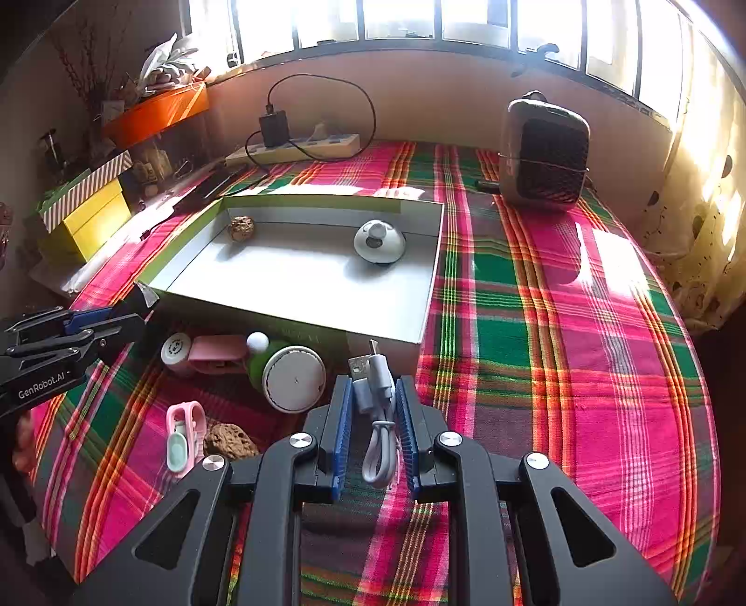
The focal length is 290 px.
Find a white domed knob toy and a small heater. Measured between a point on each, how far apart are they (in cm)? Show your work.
White domed knob toy: at (379, 243), depth ≈ 22.1 cm
Small heater: at (545, 156), depth ≈ 24.0 cm
Difference in the image plane ≈ 22.1 cm
Depth difference = 24.0 − 22.1 = 1.9 cm
Total distance = √(difference in the image plane² + depth difference²) = √(22.1² + 1.9²) = 22.2 cm
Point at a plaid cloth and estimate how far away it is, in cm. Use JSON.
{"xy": [558, 348], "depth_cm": 16.8}
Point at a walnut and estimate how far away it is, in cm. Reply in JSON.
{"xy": [229, 440], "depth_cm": 11.5}
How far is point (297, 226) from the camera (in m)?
0.277
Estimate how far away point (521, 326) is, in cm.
18.2
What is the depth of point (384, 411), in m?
0.116
